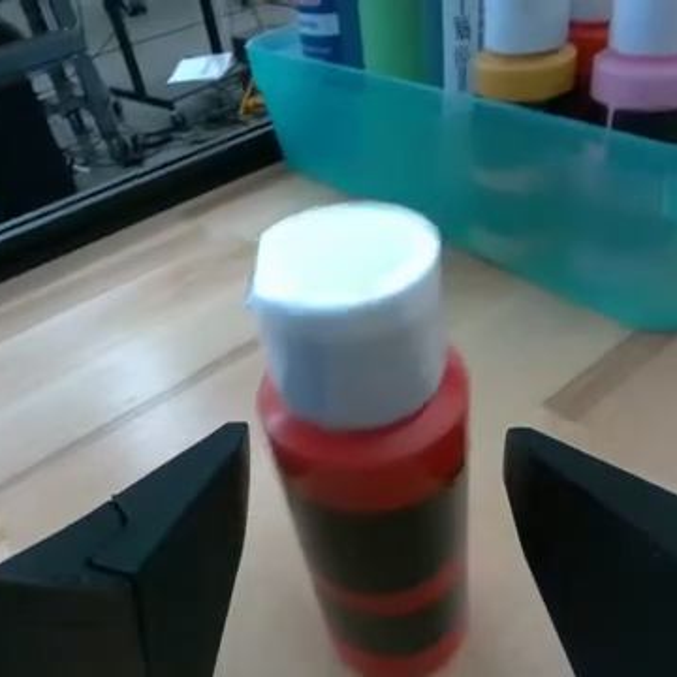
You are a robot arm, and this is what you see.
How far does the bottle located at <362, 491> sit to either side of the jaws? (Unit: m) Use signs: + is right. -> -0.005
